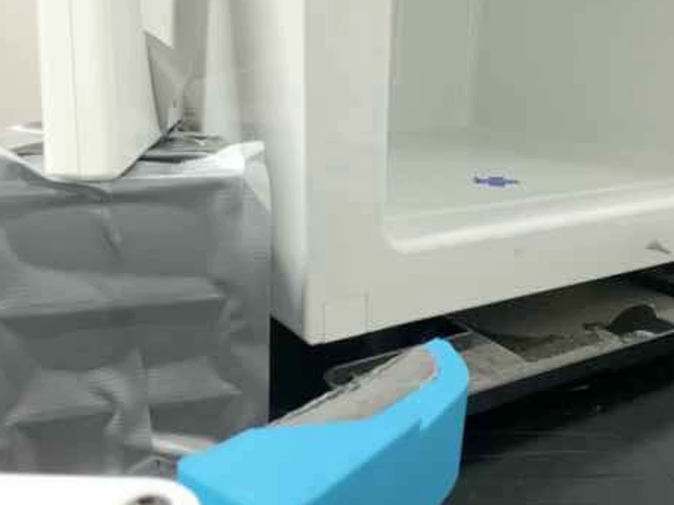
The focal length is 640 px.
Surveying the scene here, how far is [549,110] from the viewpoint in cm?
50.4

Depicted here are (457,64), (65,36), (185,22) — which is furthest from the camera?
(457,64)

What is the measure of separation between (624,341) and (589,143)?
24.1 centimetres

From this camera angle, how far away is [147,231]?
197 millimetres

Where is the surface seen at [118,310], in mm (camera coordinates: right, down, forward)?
(-68, 18, 202)

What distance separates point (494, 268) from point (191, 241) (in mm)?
134

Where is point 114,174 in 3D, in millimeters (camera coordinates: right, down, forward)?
(-64, -22, 188)

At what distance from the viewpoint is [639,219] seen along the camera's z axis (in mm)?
314

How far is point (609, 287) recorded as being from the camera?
1.148 ft

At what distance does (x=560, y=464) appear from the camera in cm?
23.2

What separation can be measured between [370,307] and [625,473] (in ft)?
0.357

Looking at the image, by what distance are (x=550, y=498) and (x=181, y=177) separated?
0.160 meters

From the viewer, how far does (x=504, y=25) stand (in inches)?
21.01

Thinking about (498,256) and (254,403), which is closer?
(254,403)

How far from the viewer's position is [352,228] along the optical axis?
0.234 metres

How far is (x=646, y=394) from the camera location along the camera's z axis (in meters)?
0.276

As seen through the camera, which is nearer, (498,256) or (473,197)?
(498,256)

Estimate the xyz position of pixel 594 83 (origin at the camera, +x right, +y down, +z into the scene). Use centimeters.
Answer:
(18.5, -12.1, 46.4)

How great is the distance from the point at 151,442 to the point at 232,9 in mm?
162

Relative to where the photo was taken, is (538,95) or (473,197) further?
(538,95)

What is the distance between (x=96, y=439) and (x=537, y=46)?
1.435 ft

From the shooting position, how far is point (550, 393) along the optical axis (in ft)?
0.913

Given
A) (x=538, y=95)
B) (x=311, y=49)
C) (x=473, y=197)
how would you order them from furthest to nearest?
1. (x=538, y=95)
2. (x=473, y=197)
3. (x=311, y=49)
